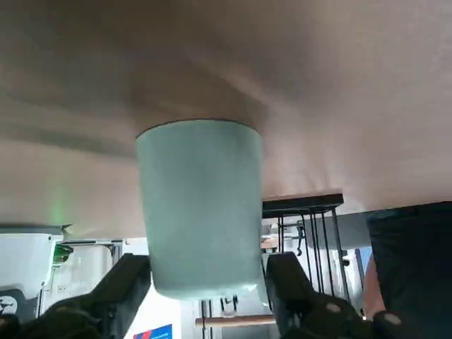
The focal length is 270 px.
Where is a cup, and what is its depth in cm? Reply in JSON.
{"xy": [200, 205], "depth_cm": 12.6}
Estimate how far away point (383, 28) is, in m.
0.085
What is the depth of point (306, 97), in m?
0.123
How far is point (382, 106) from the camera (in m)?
0.137
